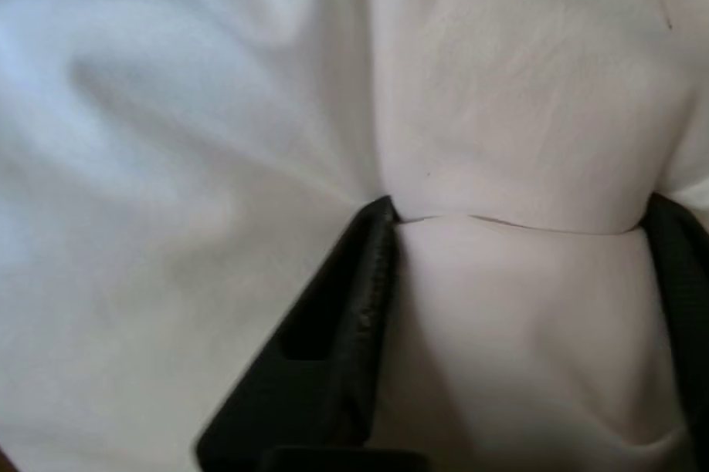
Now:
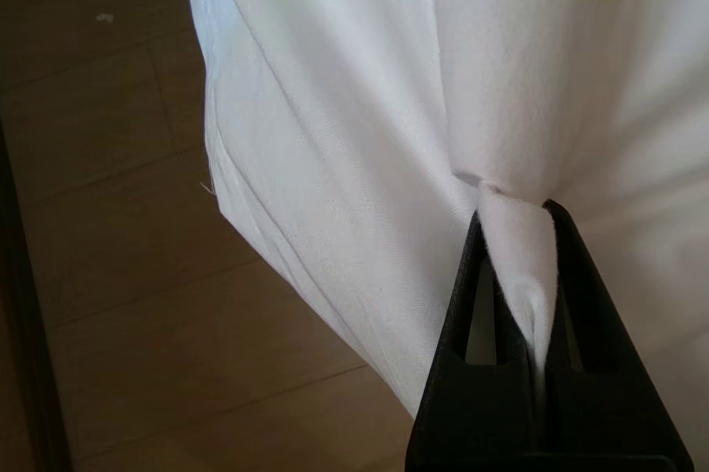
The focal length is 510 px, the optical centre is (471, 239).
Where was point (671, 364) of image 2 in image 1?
out of view
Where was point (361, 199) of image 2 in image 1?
out of view
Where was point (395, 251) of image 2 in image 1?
out of view
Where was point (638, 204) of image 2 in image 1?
out of view
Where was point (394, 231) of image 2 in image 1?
out of view
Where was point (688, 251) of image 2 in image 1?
out of view
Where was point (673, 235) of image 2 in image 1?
out of view
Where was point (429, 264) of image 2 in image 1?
out of view
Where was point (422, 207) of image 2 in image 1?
out of view
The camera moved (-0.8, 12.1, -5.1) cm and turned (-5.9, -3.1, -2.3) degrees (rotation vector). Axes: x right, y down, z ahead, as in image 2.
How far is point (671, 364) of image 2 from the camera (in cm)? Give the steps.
Same point in image 1: out of view, so can't triangulate
Depth ≈ 16.3 cm
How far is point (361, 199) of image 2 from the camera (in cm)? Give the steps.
Same point in image 1: out of view, so can't triangulate
Depth ≈ 15.2 cm
